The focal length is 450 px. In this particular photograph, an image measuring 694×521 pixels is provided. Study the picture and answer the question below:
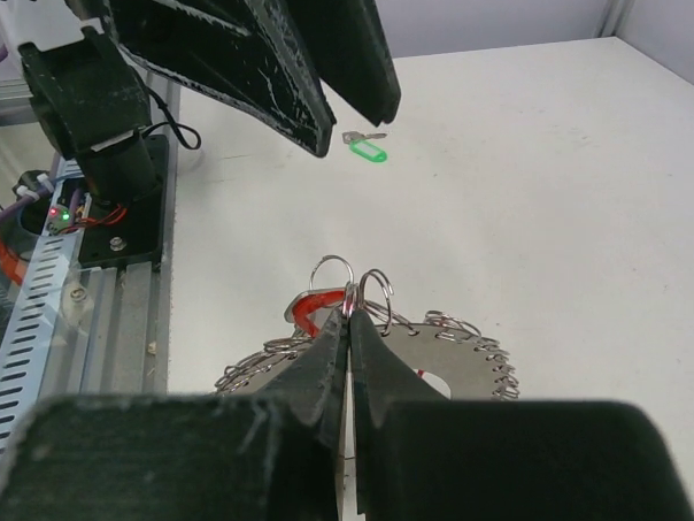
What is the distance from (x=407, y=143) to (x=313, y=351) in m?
0.45

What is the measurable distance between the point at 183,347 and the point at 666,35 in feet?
2.64

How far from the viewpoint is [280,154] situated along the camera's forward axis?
510 mm

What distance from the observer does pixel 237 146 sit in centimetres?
52.4

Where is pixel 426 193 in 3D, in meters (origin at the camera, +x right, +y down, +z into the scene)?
(0.082, -0.069, 0.460)

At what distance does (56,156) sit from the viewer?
520 mm

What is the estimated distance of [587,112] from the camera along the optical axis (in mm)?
566

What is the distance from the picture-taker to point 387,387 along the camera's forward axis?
0.08 metres

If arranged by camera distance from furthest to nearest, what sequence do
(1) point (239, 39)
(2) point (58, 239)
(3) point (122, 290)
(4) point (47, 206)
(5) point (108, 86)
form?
(4) point (47, 206) > (2) point (58, 239) > (3) point (122, 290) > (5) point (108, 86) > (1) point (239, 39)

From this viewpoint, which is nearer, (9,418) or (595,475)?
(595,475)

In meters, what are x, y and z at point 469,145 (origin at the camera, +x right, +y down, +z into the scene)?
(0.142, -0.133, 0.518)

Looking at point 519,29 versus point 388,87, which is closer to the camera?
point 388,87

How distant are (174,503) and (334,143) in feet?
1.70

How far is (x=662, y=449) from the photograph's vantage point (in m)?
0.03

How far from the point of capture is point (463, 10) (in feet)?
2.33

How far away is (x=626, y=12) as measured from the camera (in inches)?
28.97

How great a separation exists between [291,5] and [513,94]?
0.53m
